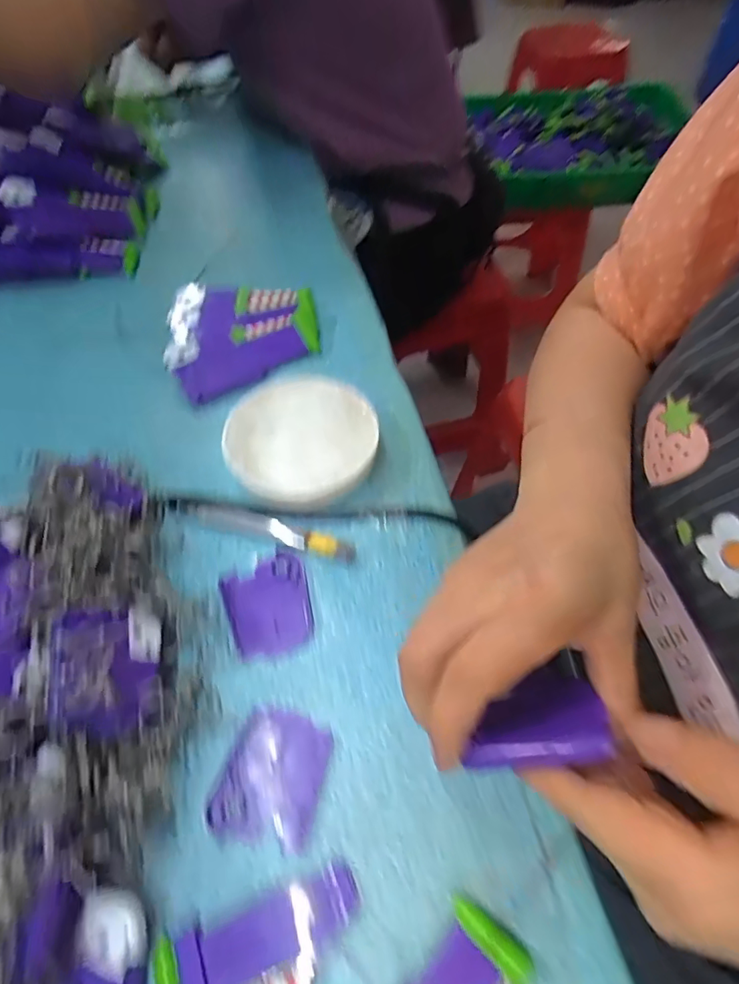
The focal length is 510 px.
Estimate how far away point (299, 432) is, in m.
0.35
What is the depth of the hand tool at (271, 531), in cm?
34.1
